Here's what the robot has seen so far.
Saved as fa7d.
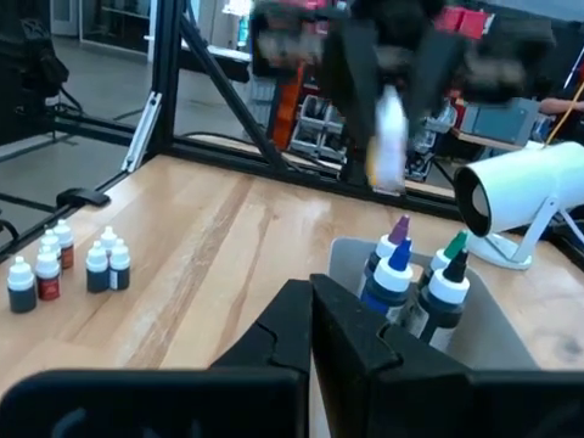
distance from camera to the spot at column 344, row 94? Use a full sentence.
From where the picture was taken, the spot at column 344, row 94 is about 10 inches away.
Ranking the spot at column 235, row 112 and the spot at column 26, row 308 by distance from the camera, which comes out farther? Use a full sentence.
Between the spot at column 235, row 112 and the spot at column 26, row 308, the object deeper in the scene is the spot at column 235, row 112.
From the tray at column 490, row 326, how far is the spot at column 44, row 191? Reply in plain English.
Straight-line distance, the tray at column 490, row 326 to the spot at column 44, row 191: 95 inches.
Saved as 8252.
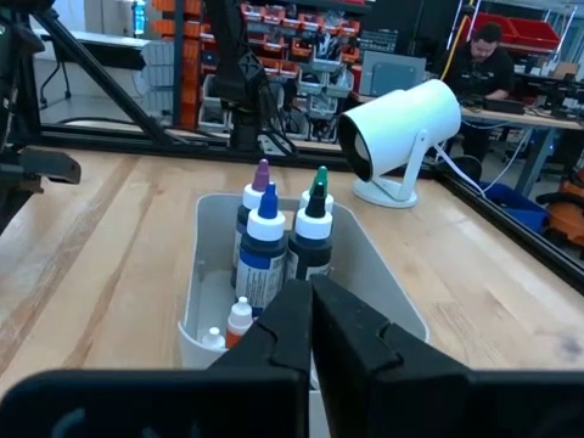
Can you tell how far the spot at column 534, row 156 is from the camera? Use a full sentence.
Judging by eye, the spot at column 534, row 156 is 114 inches from the camera.
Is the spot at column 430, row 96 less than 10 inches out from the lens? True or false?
False.
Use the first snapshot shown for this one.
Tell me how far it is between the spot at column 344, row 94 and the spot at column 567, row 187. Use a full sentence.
A string stretched from the spot at column 344, row 94 to the spot at column 567, row 187 would measure 17 inches.
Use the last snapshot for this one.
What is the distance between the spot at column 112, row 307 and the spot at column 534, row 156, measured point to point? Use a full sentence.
The segment joining the spot at column 112, row 307 and the spot at column 534, row 156 has a length of 127 inches.
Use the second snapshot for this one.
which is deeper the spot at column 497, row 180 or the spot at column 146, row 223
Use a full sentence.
Of the spot at column 497, row 180 and the spot at column 146, row 223, the camera is farther from the spot at column 497, row 180.
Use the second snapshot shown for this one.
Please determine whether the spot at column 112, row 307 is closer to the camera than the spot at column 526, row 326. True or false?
True.
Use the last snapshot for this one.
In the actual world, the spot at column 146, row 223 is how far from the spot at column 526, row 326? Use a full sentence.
The real-world distance between the spot at column 146, row 223 and the spot at column 526, row 326 is approximately 16 inches.
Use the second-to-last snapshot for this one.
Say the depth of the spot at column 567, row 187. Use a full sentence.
The image puts the spot at column 567, row 187 at a depth of 21 inches.
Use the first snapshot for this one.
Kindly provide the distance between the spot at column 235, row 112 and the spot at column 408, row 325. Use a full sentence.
The spot at column 235, row 112 and the spot at column 408, row 325 are 19 inches apart.
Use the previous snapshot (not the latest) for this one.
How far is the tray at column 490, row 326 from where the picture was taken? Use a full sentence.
From the lens, the tray at column 490, row 326 is about 13 inches away.
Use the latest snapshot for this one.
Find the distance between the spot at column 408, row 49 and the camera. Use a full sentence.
Along the camera's viewing axis, the spot at column 408, row 49 is 152 inches out.
